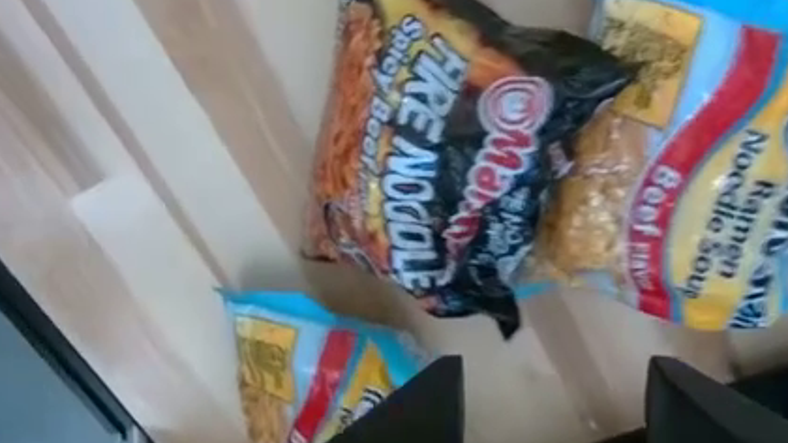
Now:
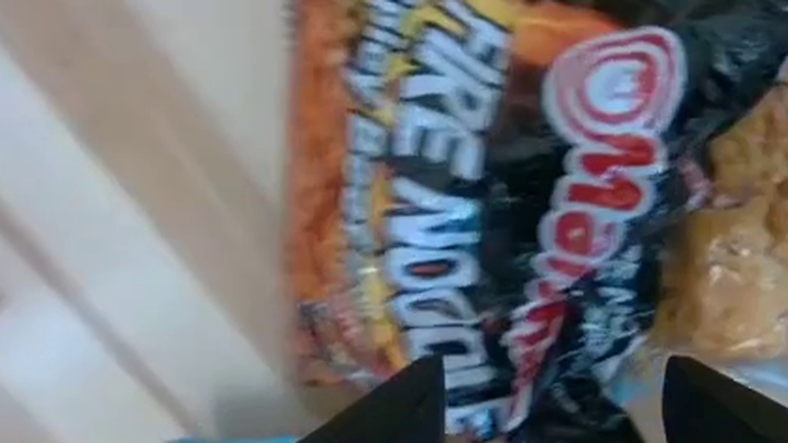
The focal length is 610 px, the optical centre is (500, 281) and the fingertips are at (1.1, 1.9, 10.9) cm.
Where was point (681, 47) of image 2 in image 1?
[549, 90]
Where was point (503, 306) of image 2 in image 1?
[445, 214]
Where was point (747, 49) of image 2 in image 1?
[581, 96]
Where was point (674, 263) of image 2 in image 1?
[551, 207]
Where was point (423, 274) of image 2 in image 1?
[403, 191]
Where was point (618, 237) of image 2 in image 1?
[508, 183]
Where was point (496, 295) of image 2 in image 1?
[442, 208]
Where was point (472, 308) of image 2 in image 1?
[428, 214]
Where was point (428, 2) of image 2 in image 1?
[424, 38]
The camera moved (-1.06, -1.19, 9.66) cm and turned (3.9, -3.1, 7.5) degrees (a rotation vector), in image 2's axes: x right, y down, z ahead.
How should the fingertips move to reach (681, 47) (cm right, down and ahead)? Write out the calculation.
In image 1: (549, 90)
Lens distortion: small
Without the rotation = (549, 90) rotated by (-3.9, 3.1, -7.5) degrees = (559, 127)
Parallax in x = 559 - 681 = -122 px
Pixels from centre = 559 - 500 = 59 px
Depth = (focal length * move right - pixels from centre * move ahead) / parallax = (610 * (-1.06) - 59 * 9.66) / (-122) = (-646.6 - 569.94) / (-122) = -1216.54 / (-122) = 10.0 cm
Right of the camera = (x - centre x) * depth / focal length = (681 - 500) * 10.0 / 610 = 3.0 cm
Down from the camera = (y - centre y) * depth / focal length = (47 - 281) * 10.0 / 610 = -3.8 cm
From the fingertips = (right, down, depth) - fingertips = (3.0, -3.8, 10.0) - (1.1, 1.9, 10.9) = (1.9, -5.7, -0.9) cm
Would the fingertips close on that exact spot? no
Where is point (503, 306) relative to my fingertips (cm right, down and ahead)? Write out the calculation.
In image 1: (445, 214)
Lens distortion: small
Without the rotation = (445, 214) rotated by (-3.9, 3.1, -7.5) degrees = (473, 261)
Parallax in y = 261 - 306 = -45 px
Pixels from centre = 261 - 281 = -20 px
Depth = (focal length * move down - pixels from centre * move ahead) / parallax = (610 * (-1.19) - (-20) * 9.66) / (-45) = (-725.9 - (-193.2)) / (-45) = -532.7 / (-45) = 11.8 cm
Right of the camera = (x - centre x) * depth / focal length = (503 - 500) * 11.8 / 610 = 0.1 cm
Down from the camera = (y - centre y) * depth / focal length = (306 - 281) * 11.8 / 610 = 0.5 cm
From the fingertips = (right, down, depth) - fingertips = (0.1, 0.5, 11.8) - (1.1, 1.9, 10.9) = (-1.0, -1.4, 0.9) cm
Would the fingertips close on that exact spot? maybe
